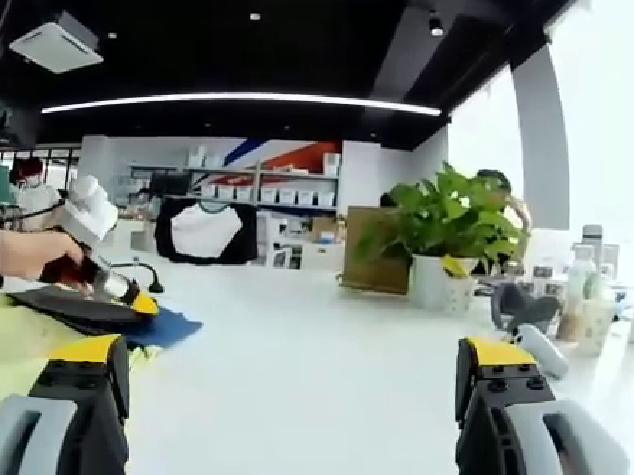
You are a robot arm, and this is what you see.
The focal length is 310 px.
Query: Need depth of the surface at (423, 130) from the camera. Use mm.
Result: 4859 millimeters
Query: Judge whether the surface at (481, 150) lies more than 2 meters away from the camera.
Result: Yes
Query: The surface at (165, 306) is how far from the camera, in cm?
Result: 52.8 centimeters
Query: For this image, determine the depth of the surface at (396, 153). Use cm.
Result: 544.1 centimeters
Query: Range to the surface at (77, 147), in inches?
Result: 192.1 inches
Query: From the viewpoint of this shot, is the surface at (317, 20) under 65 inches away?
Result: No
